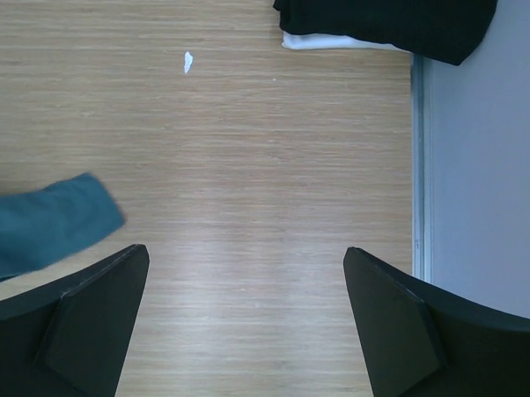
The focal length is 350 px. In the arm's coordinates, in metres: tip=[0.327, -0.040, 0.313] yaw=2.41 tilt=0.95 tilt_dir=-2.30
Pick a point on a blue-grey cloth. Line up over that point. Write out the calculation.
Blue-grey cloth: at (20, 233)
Going straight down, the gripper lands at: (244, 242)
Error right in the image ≈ -0.266 m
Error up in the image ≈ 0.007 m
Image right, in the arm's axes = (cos(yaw), sin(yaw)) = (cos(2.41), sin(2.41)) = (-0.744, 0.668)
Image up, in the arm's axes = (-sin(yaw), cos(yaw)) = (-0.668, -0.744)
Move = error right · image right + error up · image up = -0.266 · (-0.744, 0.668) + 0.007 · (-0.668, -0.744) = (0.193, -0.183) m
Goal = tip + move = (0.327, -0.040) + (0.193, -0.183) = (0.520, -0.223) m
Distance to move = √(0.193² + (-0.183)²) = 0.266 m
Already lined up (within 0.02 m)? 0.266 ≥ 0.02, so no
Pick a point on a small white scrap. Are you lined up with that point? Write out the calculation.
Small white scrap: at (188, 59)
Going straight down, the gripper lands at: (244, 242)
Error right in the image ≈ -0.077 m
Error up in the image ≈ 0.241 m
Image right, in the arm's axes = (cos(yaw), sin(yaw)) = (cos(2.41), sin(2.41)) = (-0.744, 0.668)
Image up, in the arm's axes = (-sin(yaw), cos(yaw)) = (-0.668, -0.744)
Move = error right · image right + error up · image up = -0.077 · (-0.744, 0.668) + 0.241 · (-0.668, -0.744) = (-0.104, -0.231) m
Goal = tip + move = (0.327, -0.040) + (-0.104, -0.231) = (0.223, -0.271) m
Distance to move = √((-0.104)² + (-0.231)²) = 0.253 m
Lined up (within 0.02 m)? 0.253 ≥ 0.02, so no
